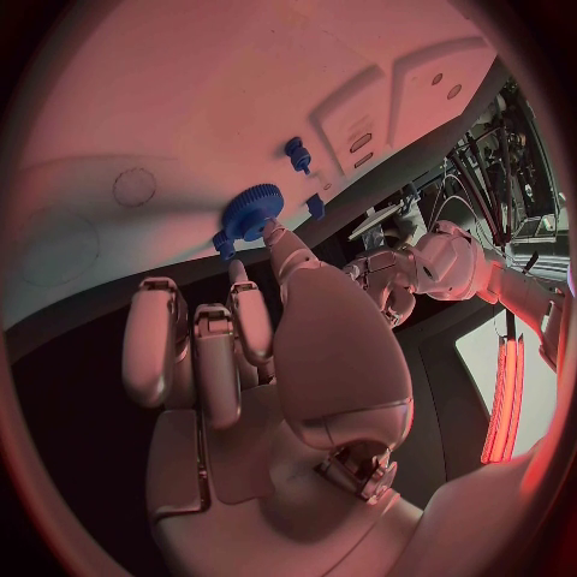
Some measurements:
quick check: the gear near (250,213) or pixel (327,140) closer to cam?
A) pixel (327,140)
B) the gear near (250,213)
A)
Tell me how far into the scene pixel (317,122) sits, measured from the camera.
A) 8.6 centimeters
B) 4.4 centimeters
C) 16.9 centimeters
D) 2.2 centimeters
A)
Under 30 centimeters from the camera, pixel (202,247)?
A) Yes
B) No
A)
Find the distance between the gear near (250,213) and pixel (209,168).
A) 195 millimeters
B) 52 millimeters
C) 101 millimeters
B)
